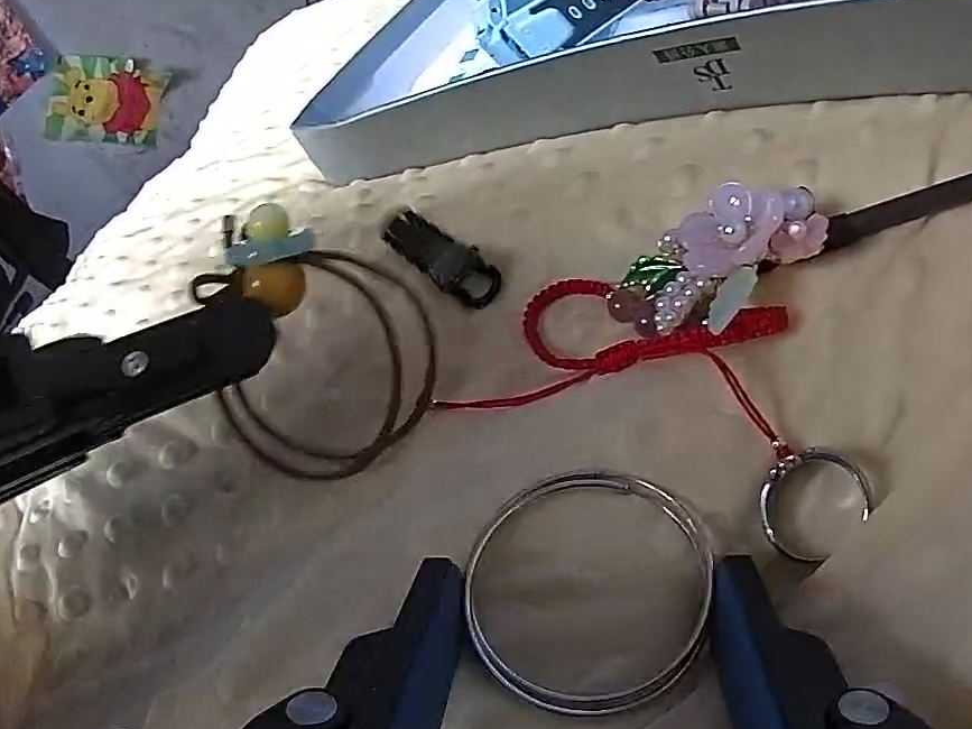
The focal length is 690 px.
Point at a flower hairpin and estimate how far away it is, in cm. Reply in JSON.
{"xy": [706, 265], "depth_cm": 14.3}
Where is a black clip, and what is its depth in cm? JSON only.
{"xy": [451, 265], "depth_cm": 18.3}
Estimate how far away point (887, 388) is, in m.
0.116
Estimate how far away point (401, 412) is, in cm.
16.8
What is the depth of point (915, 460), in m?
0.105
